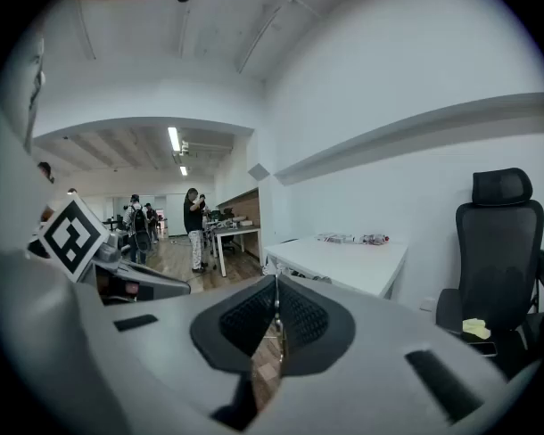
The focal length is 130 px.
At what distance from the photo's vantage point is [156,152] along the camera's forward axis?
13.145ft

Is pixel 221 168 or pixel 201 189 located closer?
pixel 221 168

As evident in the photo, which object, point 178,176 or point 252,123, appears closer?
point 252,123

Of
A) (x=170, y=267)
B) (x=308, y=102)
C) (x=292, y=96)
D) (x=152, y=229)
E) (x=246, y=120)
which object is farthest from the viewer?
(x=152, y=229)

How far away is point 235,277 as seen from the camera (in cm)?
200.0

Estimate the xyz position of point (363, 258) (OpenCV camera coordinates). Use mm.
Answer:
(468, 219, 598)

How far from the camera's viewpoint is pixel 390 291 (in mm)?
474

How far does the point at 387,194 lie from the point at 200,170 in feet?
21.657

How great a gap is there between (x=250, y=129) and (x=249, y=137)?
0.569 feet

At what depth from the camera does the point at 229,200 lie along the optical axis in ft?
12.907

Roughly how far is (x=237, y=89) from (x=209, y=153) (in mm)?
3216

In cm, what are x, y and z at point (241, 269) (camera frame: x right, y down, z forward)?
(-55.0, 93.6, 230.5)

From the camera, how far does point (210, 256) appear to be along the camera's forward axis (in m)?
3.083

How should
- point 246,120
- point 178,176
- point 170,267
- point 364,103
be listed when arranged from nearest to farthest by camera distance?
point 364,103
point 246,120
point 170,267
point 178,176

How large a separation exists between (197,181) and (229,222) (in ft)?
14.065

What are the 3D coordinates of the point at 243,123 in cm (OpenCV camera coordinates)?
(-37.5, -122.6, 150.7)

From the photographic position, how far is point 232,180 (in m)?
3.492

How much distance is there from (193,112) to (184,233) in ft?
17.554

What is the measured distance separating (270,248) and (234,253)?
251.7 centimetres

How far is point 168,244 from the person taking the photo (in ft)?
14.115

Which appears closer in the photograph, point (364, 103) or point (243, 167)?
point (364, 103)

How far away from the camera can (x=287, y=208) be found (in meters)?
1.702

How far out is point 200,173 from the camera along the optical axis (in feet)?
18.133
